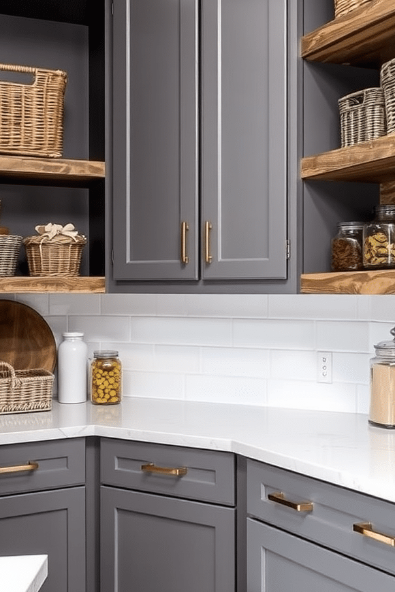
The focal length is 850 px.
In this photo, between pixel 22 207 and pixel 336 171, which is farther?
pixel 22 207

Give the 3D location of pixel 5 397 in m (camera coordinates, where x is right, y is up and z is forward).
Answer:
(-0.66, -0.35, 2.92)

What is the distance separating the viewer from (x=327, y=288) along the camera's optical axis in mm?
2481

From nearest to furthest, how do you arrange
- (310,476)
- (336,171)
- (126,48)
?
(310,476) < (336,171) < (126,48)

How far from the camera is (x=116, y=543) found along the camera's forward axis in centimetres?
269

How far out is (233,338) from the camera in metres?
3.16

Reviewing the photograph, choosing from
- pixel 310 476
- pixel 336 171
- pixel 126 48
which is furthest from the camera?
pixel 126 48

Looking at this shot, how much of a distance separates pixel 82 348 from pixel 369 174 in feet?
4.19

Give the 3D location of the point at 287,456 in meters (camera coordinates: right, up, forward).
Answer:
(0.23, -0.42, 2.18)

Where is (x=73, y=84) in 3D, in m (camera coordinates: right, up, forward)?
(-0.47, 0.80, 3.29)

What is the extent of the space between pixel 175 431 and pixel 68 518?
48 centimetres

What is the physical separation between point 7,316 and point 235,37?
1.33 meters

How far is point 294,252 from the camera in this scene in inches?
101

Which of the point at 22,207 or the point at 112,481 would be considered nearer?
the point at 112,481

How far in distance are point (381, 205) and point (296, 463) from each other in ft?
2.72

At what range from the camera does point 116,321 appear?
338 cm

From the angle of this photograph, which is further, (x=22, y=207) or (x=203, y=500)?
(x=22, y=207)

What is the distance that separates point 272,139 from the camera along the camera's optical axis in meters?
2.61

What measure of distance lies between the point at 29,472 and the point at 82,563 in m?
0.36

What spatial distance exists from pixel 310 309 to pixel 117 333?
2.68 feet

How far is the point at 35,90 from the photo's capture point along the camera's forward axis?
2908 millimetres

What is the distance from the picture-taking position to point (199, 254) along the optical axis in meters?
2.76

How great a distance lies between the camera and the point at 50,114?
2.96 meters
